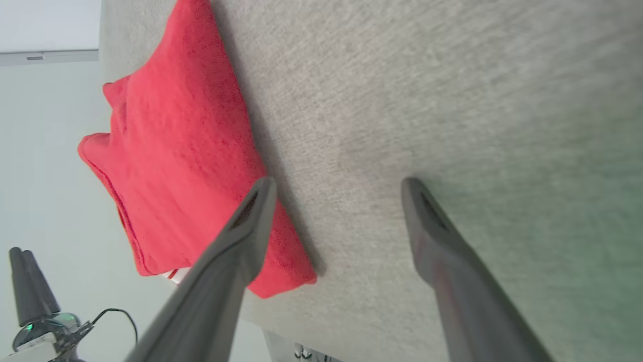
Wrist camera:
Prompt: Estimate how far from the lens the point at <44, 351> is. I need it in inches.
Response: Estimated at 12.5 inches.

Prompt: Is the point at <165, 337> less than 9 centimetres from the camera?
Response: yes

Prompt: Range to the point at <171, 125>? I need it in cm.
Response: The depth is 16.4 centimetres.

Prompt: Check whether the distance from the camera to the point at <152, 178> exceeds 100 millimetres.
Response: yes

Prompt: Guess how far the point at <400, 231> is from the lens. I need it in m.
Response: It's about 0.117 metres away.

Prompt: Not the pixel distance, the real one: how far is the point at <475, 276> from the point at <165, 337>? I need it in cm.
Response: 6.5 centimetres

